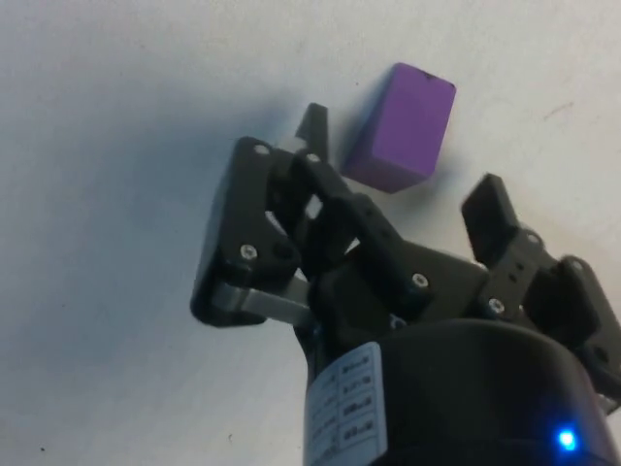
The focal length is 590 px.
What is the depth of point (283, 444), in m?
0.412
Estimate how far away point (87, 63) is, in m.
0.249
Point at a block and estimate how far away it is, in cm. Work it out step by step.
Pixel: (393, 155)
Endpoints: (379, 188), (431, 75)
Size in pixels = sqrt((431 - 379)^2 + (188 - 75)^2) = 124 px
Physical size: about 5.5 cm
Depth = focal length * physical size / size in pixels = 590 * 5.5 / 124 = 26.2 cm
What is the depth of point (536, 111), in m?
0.262
